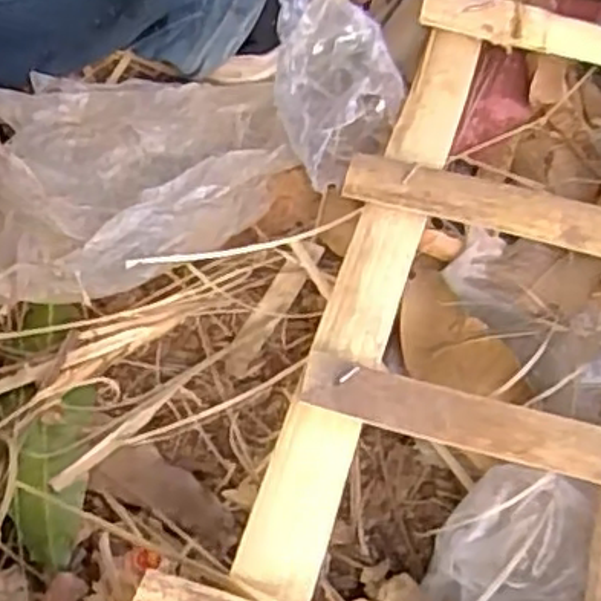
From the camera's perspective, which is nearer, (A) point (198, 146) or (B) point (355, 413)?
(B) point (355, 413)

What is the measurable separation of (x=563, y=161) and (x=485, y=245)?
0.344 feet

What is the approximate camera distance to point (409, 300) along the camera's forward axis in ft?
1.578

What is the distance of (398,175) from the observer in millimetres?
447

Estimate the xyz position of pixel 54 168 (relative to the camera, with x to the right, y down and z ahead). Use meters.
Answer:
(-0.143, -0.076, 0.505)

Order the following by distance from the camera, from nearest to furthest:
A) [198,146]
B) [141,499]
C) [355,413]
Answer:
[355,413] → [141,499] → [198,146]

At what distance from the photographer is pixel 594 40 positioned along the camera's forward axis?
1.721 feet

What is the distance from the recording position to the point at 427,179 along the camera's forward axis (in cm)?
44.5

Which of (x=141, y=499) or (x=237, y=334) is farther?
(x=237, y=334)

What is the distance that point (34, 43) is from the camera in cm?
51.3

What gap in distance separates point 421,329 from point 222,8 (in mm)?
229

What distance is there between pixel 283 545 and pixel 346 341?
95 millimetres

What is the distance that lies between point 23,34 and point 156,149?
0.102 meters

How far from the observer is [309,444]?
1.206 ft

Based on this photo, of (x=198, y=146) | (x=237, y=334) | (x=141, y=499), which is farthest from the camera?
(x=198, y=146)

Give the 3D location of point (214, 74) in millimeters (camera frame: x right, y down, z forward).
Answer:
(-55, -145, 558)

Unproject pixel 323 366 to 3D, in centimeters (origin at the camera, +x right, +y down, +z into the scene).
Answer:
(1.0, 2.8, 37.8)

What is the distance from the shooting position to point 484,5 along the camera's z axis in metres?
0.529

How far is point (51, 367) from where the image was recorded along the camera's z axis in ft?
1.510

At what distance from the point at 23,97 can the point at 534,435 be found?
1.157ft

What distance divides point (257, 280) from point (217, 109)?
0.373 ft

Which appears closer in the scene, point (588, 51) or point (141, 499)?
point (141, 499)

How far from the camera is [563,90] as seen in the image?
1.907 feet
